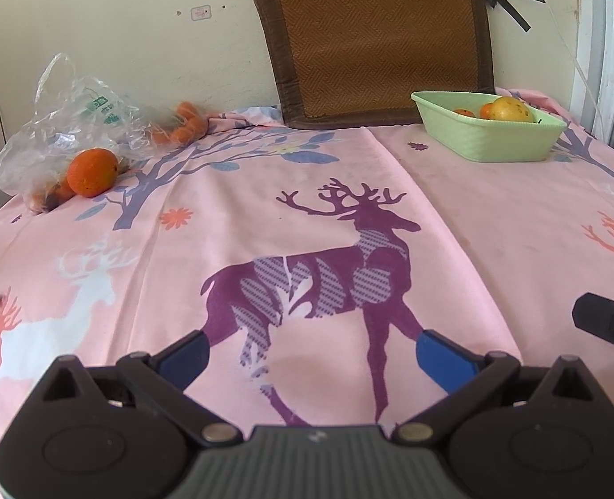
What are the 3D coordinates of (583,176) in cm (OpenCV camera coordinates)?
(33.2, -9.1, 28.9)

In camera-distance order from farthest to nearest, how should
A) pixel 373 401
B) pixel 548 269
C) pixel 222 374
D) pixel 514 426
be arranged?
pixel 548 269 > pixel 222 374 > pixel 373 401 > pixel 514 426

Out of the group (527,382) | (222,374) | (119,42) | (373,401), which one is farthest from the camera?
(119,42)

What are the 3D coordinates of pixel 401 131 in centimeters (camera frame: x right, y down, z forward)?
(12.7, -16.2, 41.8)

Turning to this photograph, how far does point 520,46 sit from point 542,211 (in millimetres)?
468

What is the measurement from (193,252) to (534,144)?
0.376 m

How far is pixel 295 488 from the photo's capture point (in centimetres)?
4.4

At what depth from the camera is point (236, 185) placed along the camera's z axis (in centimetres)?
32.7

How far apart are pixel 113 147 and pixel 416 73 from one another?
503 millimetres

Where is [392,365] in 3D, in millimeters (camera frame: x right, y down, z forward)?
(43, 59, 157)

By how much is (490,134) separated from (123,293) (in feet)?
1.211

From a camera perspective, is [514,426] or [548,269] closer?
[514,426]

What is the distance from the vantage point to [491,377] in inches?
2.92

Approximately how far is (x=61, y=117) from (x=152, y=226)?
1.041 feet

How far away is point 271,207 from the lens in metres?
0.283

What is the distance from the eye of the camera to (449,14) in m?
0.416

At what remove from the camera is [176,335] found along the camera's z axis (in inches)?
7.27

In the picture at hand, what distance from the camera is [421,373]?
152mm

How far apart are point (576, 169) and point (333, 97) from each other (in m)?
0.394

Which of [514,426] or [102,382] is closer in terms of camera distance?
[514,426]

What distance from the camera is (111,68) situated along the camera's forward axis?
0.457 m

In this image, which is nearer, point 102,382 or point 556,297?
point 102,382

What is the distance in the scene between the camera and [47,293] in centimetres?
22.6
